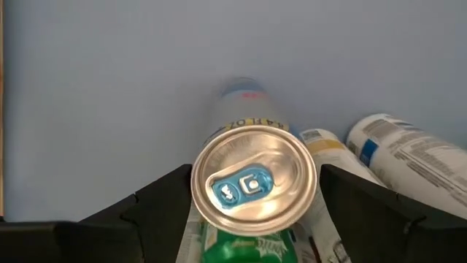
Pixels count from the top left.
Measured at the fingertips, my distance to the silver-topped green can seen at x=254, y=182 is 1.3 centimeters.
